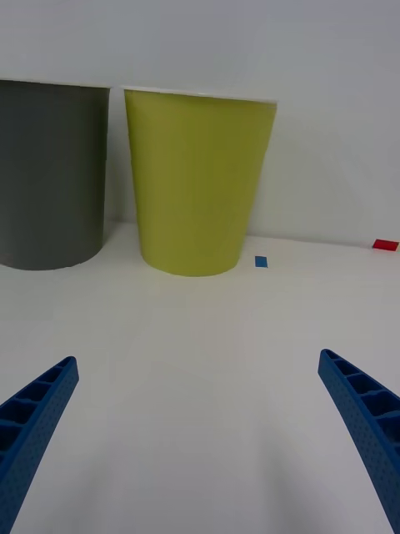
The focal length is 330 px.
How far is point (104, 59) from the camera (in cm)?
47.7
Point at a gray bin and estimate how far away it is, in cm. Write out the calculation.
Pixel: (53, 154)
Opposite edges: (46, 268), (54, 84)
Size in the image = sqrt((54 - 46)^2 + (268 - 84)^2) = 184 px
True size ≈ 22.7 cm
Depth = focal length * true size / size in the image = 330 * 22.7 / 184 = 40.7 cm
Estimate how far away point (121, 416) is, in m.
0.259
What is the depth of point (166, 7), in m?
0.440
